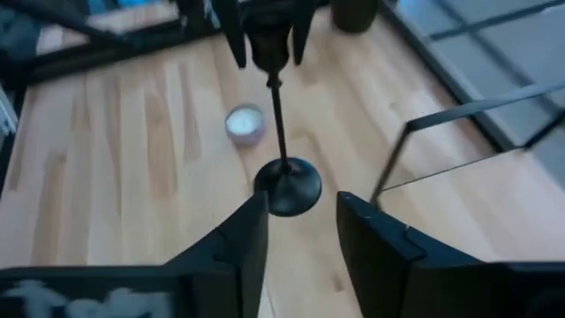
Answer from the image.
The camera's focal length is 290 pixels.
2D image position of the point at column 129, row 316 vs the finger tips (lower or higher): lower
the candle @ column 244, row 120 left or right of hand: left
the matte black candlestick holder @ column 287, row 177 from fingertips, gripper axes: left: 5 mm, down: 53 mm and forward: 140 mm
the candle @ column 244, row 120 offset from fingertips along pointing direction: 330 mm
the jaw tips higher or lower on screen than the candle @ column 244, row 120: lower
